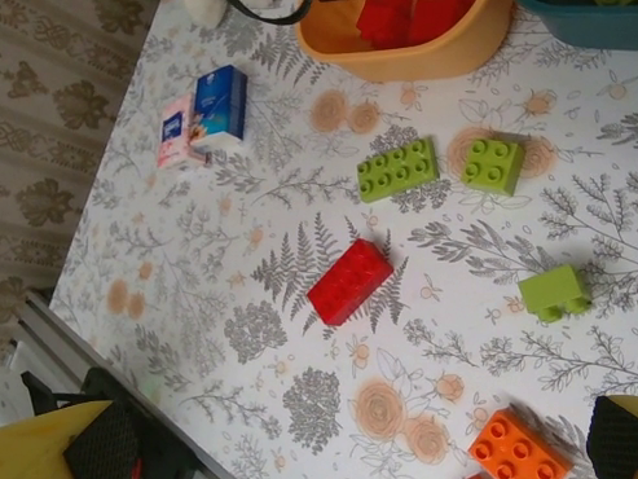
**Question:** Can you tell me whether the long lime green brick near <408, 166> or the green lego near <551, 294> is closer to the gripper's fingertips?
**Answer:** green lego

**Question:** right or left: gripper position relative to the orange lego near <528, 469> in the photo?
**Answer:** left

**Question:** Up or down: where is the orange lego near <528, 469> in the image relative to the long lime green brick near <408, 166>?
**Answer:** down

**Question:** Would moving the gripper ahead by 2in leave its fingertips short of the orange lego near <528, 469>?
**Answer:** yes

